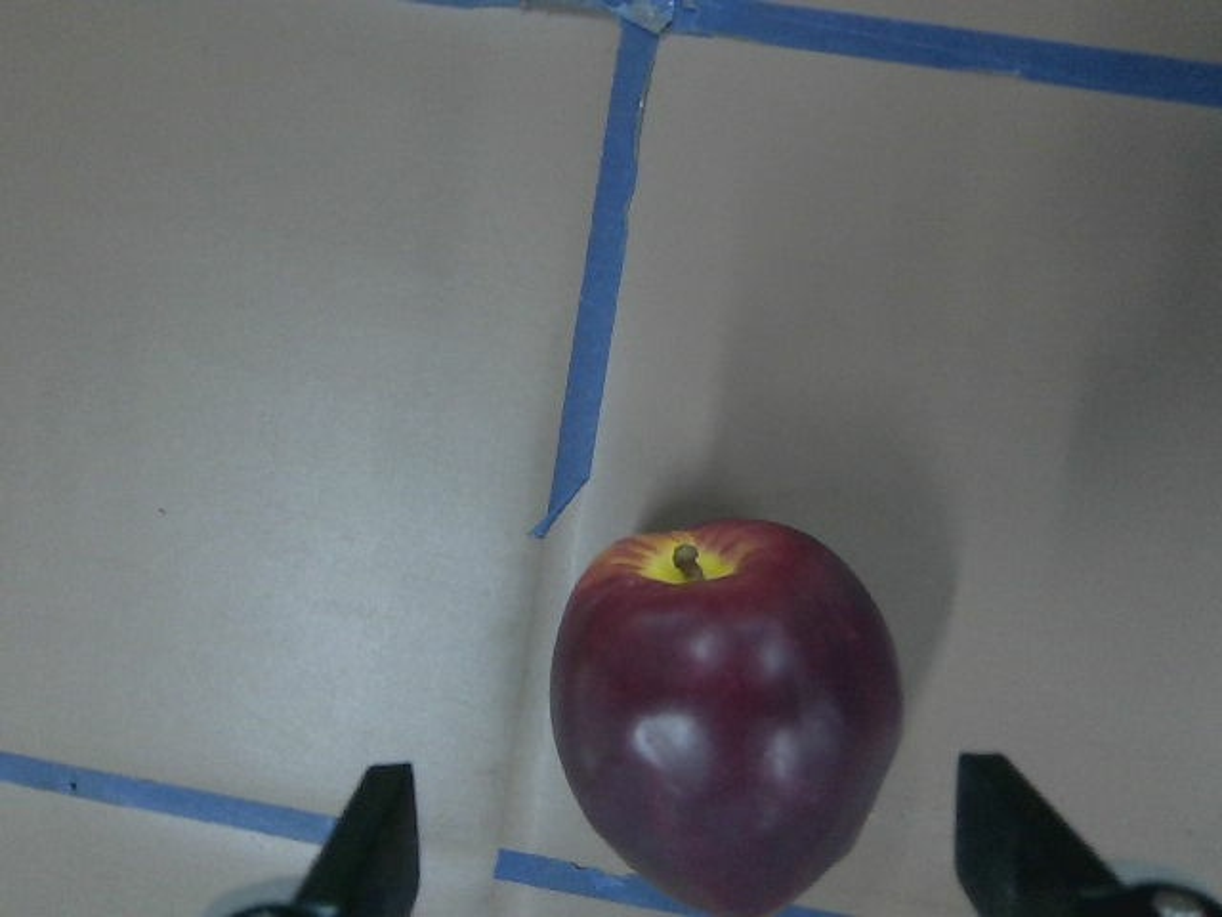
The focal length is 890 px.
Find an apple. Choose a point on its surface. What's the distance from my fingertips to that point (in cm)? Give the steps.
Where the fingertips would meet: pixel (680, 778), depth ~ 16.0 cm
Apple: pixel (724, 707), depth ~ 18.6 cm
Forward = object depth - fingertip depth = 18.6 - 16.0 = 2.6 cm
Right of the fingertips ~ 1.1 cm
Down from the fingertips ~ -0.5 cm
Straight-line distance = sqrt(forward**2 + right**2 + down**2) = sqrt(2.6**2 + 1.1**2 + (-0.5)**2) = 2.9 cm
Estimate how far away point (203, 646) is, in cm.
25.9
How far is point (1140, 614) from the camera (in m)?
0.232
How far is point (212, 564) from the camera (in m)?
0.255
